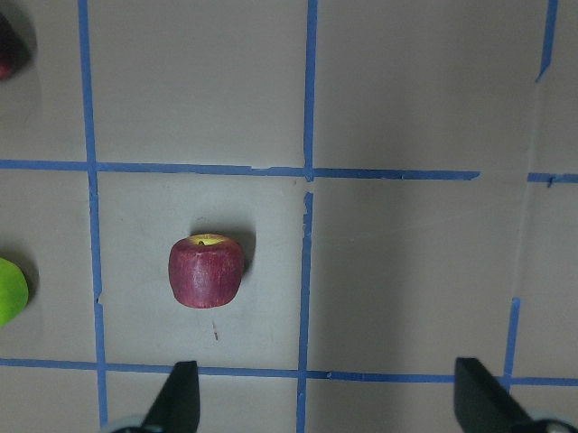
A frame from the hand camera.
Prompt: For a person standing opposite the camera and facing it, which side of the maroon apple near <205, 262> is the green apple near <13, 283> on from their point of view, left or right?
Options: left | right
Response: right

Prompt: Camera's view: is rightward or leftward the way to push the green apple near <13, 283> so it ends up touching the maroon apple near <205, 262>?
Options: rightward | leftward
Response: rightward

